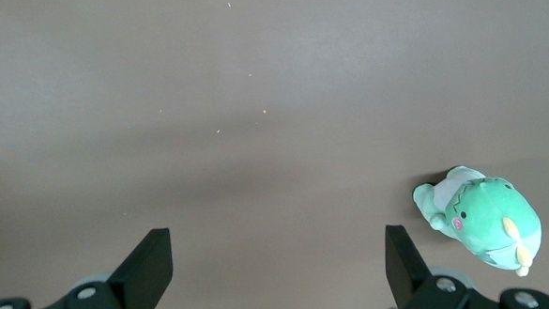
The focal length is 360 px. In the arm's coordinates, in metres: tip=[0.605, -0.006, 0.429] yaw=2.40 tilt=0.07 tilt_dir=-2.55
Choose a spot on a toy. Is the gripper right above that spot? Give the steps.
Toy: pixel (480, 211)
Spot straight below the gripper: (289, 125)
Gap right in the image ≈ 0.234 m
Gap up in the image ≈ -0.091 m
Image right, in the arm's axes = (cos(yaw), sin(yaw)) = (cos(2.40), sin(2.40)) = (-0.737, 0.675)
Image up, in the arm's axes = (-sin(yaw), cos(yaw)) = (-0.675, -0.737)
Move = gap right * image right + gap up * image up = 0.234 * (-0.737, 0.675) + (-0.091) * (-0.675, -0.737) = (-0.111, 0.225) m
Target = tip + move = (0.605, -0.006) + (-0.111, 0.225) = (0.494, 0.219) m
Length of the move = sqrt((-0.111)^2 + 0.225^2) = 0.251 m
Lined up (within 0.02 m)? 0.251 >= 0.02, so no
